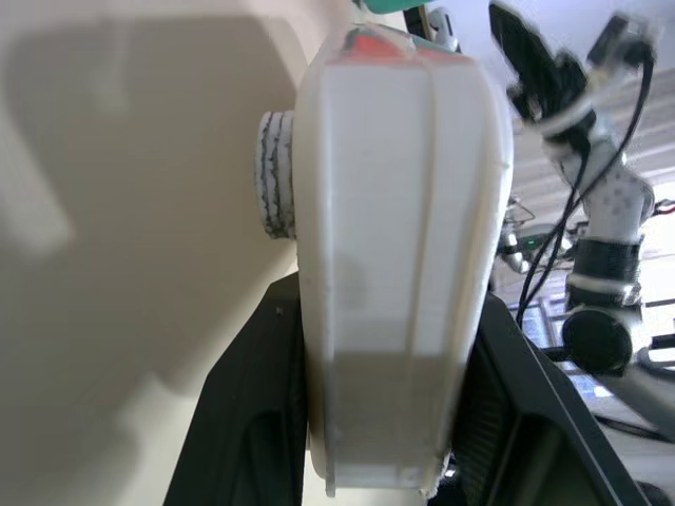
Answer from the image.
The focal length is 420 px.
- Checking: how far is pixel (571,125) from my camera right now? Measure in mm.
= 360
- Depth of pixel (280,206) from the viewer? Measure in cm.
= 6.7
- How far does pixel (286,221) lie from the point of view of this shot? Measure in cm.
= 6.7
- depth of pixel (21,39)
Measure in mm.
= 82
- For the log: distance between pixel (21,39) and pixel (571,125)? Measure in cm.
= 39.2
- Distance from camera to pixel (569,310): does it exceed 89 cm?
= No.
